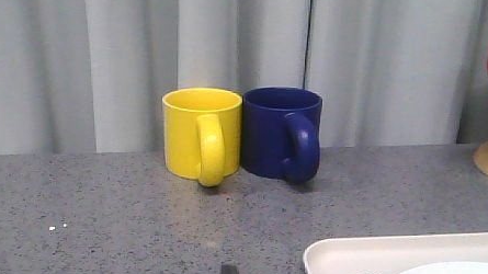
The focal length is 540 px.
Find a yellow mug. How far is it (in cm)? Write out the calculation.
Position in the image: (202, 115)
Edges: (165, 137), (239, 137)
Apparent size = 239 - 165 = 74 px
Physical size ≈ 8.4 cm
Depth = focal length * physical size / apparent size = 540 * 8.4 / 74 = 61.3 cm
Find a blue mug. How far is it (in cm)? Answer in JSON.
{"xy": [280, 148], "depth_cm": 58.6}
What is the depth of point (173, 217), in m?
0.522
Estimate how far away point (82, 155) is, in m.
0.668
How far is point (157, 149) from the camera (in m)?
0.696
